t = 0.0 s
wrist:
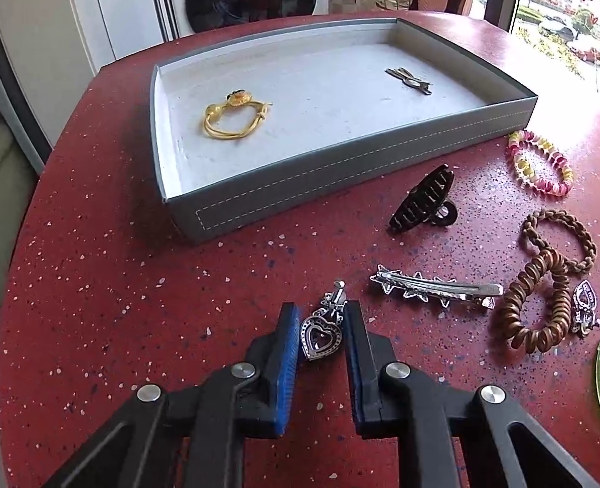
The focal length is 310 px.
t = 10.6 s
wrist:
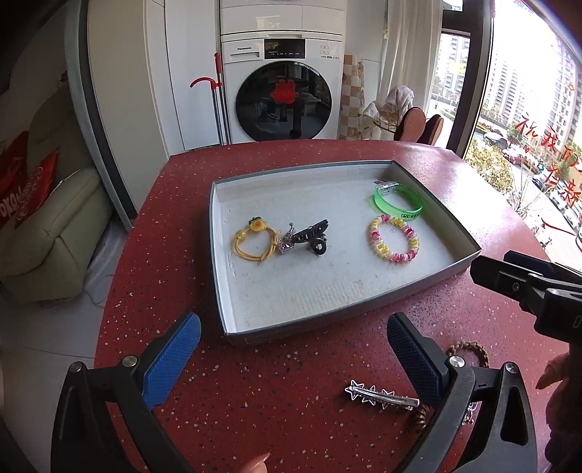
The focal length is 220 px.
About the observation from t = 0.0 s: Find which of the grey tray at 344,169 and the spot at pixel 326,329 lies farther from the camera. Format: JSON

{"result": "grey tray at 344,169"}

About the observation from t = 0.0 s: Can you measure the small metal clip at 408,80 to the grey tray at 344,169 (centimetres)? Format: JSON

{"result_cm": 16.0}

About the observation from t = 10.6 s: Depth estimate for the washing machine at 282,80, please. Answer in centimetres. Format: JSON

{"result_cm": 87.4}

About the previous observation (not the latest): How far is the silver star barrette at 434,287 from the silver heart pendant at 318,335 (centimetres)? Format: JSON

{"result_cm": 5.8}

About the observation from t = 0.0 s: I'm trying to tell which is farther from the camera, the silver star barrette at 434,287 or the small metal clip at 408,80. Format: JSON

{"result": "small metal clip"}

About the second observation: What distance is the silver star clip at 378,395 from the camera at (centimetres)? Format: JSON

{"result_cm": 14.2}

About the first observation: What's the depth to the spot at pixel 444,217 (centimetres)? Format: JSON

{"result_cm": 15.7}

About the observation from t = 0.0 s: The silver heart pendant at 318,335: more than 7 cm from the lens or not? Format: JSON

{"result": true}

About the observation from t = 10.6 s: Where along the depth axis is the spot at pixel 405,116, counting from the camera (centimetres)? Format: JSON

{"result_cm": 72.9}

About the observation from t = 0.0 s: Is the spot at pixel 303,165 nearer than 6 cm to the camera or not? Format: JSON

{"result": false}

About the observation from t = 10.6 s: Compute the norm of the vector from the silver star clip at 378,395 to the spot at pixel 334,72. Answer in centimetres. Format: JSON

{"result_cm": 127.7}

